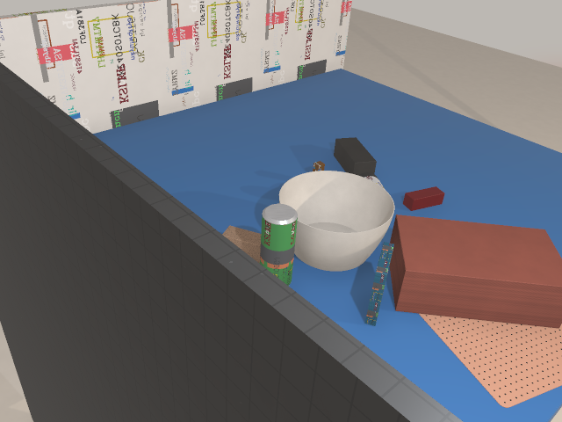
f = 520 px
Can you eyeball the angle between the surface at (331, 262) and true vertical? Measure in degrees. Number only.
21

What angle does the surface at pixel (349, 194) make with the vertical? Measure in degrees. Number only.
14

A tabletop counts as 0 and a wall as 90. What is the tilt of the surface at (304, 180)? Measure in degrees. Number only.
84

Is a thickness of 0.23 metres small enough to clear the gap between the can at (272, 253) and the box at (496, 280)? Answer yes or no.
no

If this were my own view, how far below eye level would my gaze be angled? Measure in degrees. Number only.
34

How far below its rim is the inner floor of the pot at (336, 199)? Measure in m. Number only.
0.10

